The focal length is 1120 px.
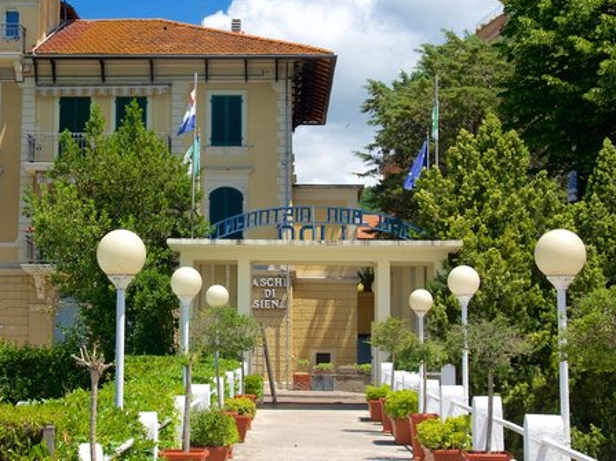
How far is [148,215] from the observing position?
2795 cm

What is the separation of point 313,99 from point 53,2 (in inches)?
386

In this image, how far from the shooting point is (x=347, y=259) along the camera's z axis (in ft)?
91.2

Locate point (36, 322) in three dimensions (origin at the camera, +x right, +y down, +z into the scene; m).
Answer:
(-8.67, 2.96, 35.10)

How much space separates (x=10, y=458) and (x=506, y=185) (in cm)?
1968

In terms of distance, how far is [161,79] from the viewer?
36264mm

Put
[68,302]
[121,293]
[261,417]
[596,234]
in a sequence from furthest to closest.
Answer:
[68,302]
[261,417]
[596,234]
[121,293]

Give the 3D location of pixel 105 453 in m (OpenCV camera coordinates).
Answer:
(-1.64, 1.81, 8.93)

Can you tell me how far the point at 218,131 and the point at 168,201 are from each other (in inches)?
330

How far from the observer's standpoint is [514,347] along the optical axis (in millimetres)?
15899

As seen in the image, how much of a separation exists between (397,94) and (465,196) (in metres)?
18.8

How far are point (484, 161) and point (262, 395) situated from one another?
9869mm

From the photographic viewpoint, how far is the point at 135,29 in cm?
3827

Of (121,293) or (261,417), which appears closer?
(121,293)

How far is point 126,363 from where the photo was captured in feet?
65.6

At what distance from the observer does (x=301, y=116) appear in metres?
41.8

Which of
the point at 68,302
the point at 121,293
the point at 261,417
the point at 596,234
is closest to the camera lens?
the point at 121,293

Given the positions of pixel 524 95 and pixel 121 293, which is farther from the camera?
pixel 524 95

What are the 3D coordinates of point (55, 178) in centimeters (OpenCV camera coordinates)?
(-703, -146, 3065)

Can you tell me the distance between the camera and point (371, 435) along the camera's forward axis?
22.5 m

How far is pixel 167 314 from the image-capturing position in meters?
26.9

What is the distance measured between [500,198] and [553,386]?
5291mm
